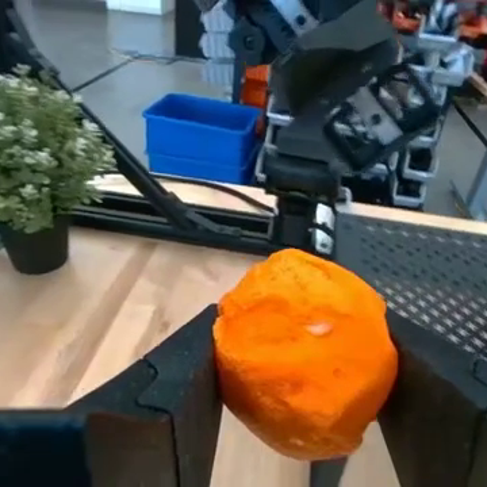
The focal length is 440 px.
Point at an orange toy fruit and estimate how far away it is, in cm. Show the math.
Position in the image: (302, 337)
Edge pixels: (219, 305), (382, 402)
Apparent span = √((382 - 219)² + (402 - 305)²) = 190 px
Actual span ≈ 3.6 cm
Depth = focal length × actual span / apparent span = 440 × 3.6 / 190 = 8.3 cm
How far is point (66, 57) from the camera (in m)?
4.15
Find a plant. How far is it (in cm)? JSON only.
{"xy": [4, 167], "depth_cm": 40.4}
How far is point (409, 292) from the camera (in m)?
0.33
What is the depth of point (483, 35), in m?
1.88
